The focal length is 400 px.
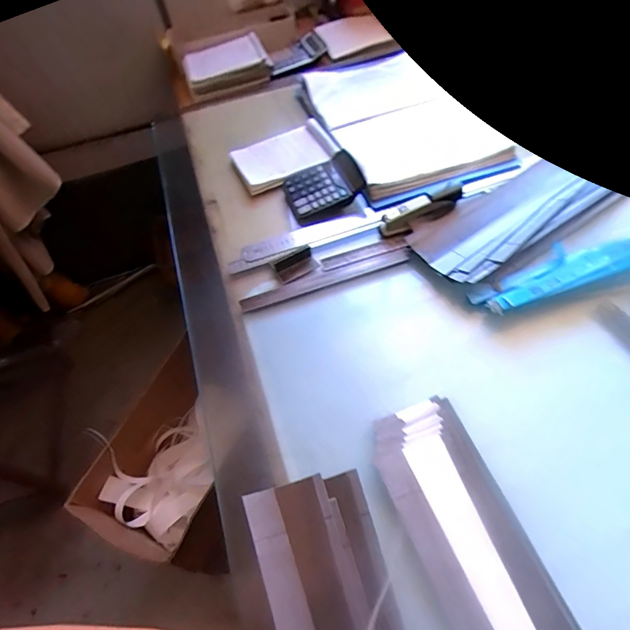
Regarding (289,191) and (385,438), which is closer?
(385,438)

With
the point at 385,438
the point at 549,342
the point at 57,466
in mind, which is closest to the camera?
the point at 385,438

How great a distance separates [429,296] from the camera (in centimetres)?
65.5

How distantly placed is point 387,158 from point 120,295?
4.230 feet

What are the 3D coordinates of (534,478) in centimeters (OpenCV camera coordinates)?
(26.4, 19.7, 48.6)

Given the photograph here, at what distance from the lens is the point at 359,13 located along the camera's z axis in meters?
1.375

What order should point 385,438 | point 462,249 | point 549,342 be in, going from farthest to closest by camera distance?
point 462,249 > point 549,342 > point 385,438

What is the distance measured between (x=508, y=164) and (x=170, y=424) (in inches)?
38.04

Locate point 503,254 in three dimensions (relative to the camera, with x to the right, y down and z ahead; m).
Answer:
(0.300, -0.096, 0.642)

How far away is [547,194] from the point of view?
0.731m

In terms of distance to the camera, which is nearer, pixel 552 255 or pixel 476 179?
pixel 552 255

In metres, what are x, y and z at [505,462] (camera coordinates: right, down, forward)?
(0.235, 0.182, 0.498)

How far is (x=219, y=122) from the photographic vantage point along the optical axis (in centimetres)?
98.9

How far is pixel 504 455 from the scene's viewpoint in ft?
1.651

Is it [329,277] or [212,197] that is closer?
[329,277]

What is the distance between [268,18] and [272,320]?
1.190 m

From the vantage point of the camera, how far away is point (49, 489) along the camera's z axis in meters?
1.271

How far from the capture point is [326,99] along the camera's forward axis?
1011 millimetres

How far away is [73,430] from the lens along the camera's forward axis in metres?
1.247

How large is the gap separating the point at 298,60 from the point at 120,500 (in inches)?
51.01

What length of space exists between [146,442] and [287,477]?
616 millimetres

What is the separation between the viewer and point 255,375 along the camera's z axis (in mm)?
565

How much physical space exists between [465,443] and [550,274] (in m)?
0.305
